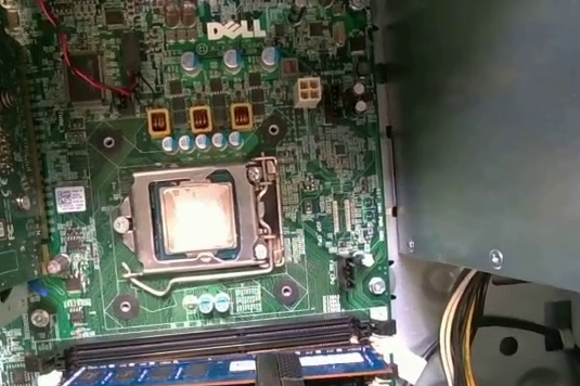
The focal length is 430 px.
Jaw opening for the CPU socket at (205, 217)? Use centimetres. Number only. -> 4.6
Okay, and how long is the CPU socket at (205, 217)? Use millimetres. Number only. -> 70
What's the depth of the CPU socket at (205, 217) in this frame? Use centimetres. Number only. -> 19.2
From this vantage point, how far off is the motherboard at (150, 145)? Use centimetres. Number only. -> 19.2
